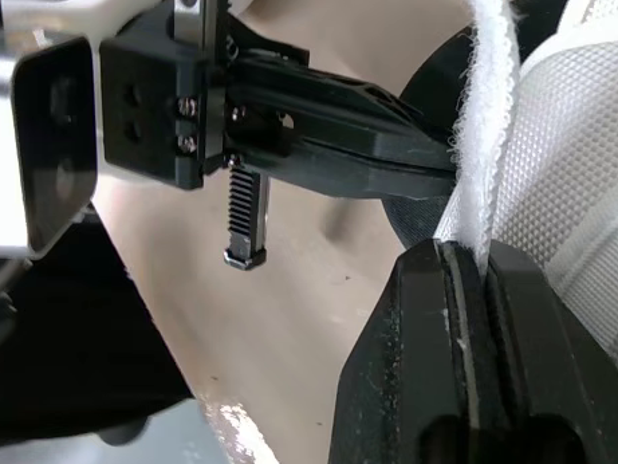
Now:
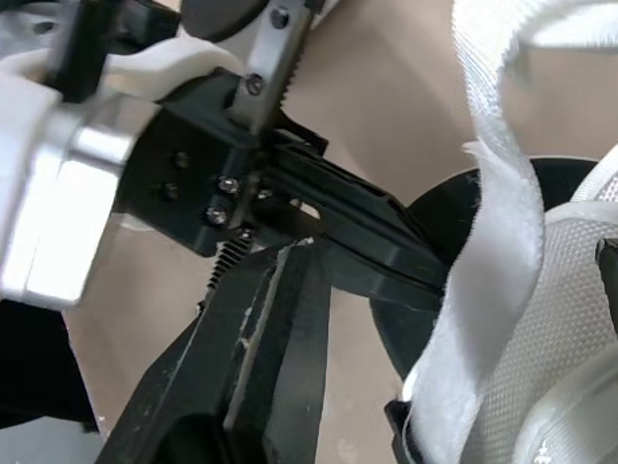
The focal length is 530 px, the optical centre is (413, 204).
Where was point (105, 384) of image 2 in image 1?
[187, 351]
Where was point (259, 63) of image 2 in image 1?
out of view
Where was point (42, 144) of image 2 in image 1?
out of view
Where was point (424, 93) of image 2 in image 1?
out of view
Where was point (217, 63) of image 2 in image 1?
out of view
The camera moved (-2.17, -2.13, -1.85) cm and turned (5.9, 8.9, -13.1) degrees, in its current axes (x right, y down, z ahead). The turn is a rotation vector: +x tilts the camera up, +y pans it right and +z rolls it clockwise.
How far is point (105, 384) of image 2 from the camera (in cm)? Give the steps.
Same point in image 1: (187, 351)
Lens distortion: small
Without the rotation = (187, 351) rotated by (-5.9, -8.9, 13.1) degrees = (34, 355)
Disparity in x = 34 - 105 = -71 px
Pixels from centre = 34 - 413 = -379 px
Depth = (focal length × move right - pixels from centre × move ahead) / disparity = (530 × (-2.17) - (-379) × (-1.85)) / (-71) = (-1150.1 - 701.15) / (-71) = -1851.25 / (-71) = 26.1 cm
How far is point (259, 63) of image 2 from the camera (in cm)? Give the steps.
Same point in image 1: out of view, so can't triangulate
Depth by eye ≈ 15.1 cm
